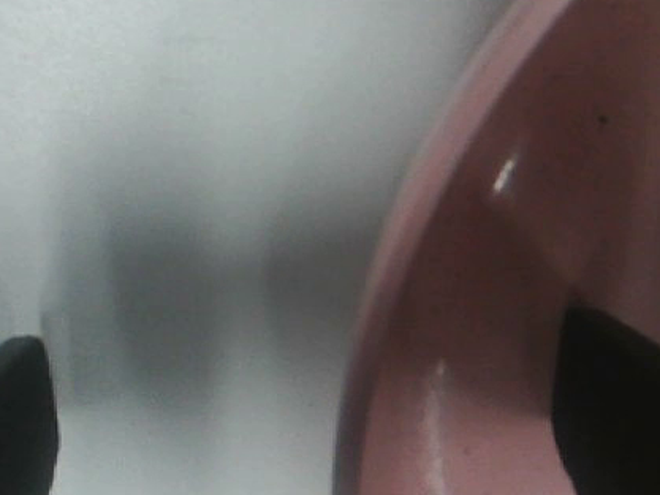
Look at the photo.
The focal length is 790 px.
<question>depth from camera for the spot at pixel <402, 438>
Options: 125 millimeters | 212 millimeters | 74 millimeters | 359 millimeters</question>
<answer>125 millimeters</answer>
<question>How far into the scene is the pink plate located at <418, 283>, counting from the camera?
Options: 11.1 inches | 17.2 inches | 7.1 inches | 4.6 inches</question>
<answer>4.6 inches</answer>
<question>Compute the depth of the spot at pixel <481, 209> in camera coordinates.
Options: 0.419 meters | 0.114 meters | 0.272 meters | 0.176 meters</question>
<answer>0.114 meters</answer>
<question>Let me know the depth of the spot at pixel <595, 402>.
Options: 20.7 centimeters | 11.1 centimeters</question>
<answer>11.1 centimeters</answer>
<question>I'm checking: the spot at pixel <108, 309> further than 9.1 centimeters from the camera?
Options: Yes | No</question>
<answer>Yes</answer>
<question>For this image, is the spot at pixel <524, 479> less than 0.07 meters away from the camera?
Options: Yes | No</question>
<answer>No</answer>
